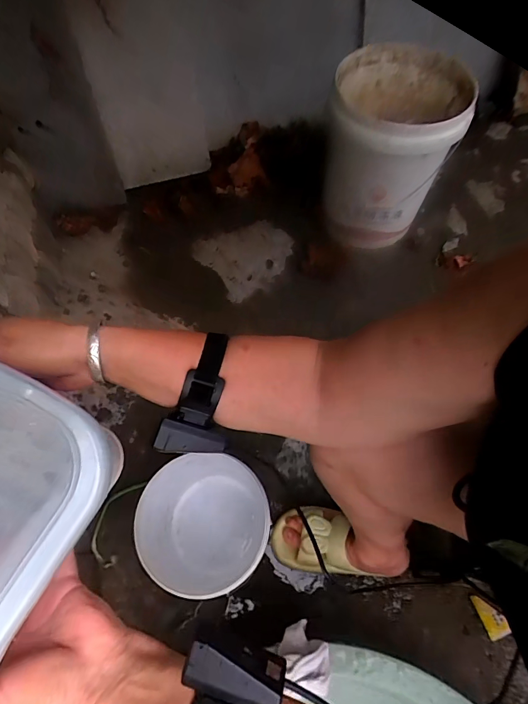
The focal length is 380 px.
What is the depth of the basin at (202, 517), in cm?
76.4
